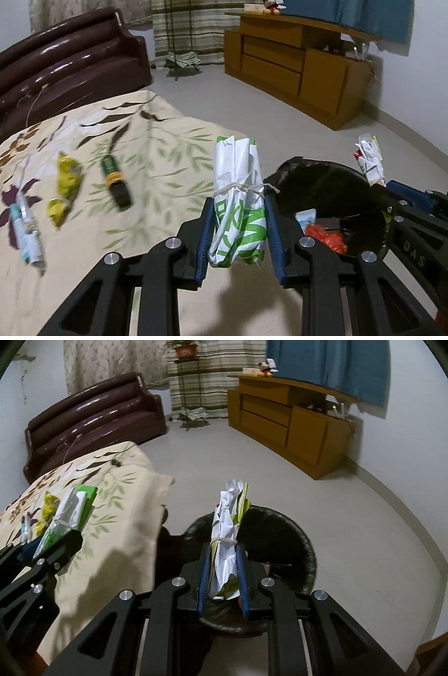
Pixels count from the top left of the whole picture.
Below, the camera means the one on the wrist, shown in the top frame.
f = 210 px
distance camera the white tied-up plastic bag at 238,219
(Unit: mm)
About 99 mm
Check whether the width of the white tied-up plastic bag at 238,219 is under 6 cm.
Yes
